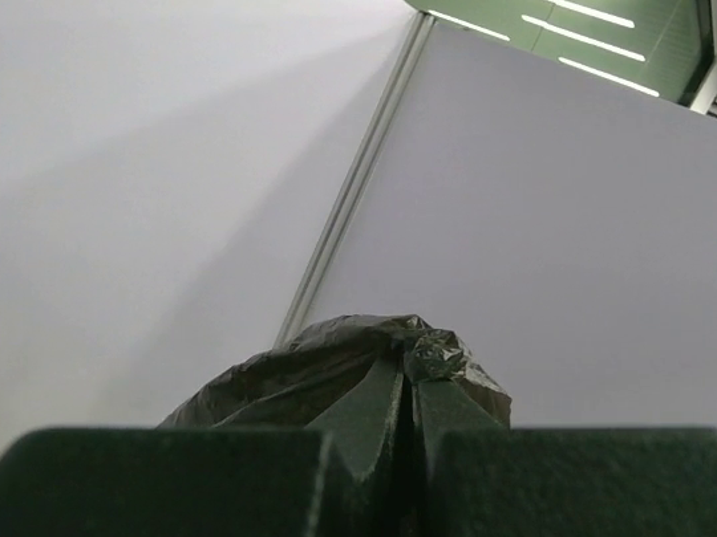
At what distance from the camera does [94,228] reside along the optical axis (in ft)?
2.493

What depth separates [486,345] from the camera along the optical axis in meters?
0.936

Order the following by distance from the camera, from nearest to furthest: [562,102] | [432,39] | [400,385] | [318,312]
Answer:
[400,385]
[562,102]
[432,39]
[318,312]

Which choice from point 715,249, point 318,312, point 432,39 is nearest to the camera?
point 715,249

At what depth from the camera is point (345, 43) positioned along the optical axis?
2.992 feet

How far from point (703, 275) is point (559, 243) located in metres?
0.211

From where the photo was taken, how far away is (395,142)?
41.21 inches

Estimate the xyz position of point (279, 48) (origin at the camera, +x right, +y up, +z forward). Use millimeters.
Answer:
(-110, 314, 827)

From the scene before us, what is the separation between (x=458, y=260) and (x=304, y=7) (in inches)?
18.13

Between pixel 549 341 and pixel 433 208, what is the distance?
303 millimetres

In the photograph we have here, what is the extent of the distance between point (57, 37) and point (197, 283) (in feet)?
1.353

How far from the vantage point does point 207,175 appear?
33.34 inches

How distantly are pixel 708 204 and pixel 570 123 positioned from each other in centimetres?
24.0

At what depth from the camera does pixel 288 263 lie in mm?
1077

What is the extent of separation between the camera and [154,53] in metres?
0.702

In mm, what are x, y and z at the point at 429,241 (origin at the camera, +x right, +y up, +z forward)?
(127, 47, 1001)

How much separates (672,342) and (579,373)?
5.63 inches

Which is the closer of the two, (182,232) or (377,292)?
(182,232)

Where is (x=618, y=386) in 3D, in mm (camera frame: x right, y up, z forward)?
(389, -177, 816)

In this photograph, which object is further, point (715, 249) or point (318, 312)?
point (318, 312)

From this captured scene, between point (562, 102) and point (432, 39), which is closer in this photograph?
point (562, 102)

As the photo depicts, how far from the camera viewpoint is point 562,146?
875mm

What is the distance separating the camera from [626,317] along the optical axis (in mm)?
814
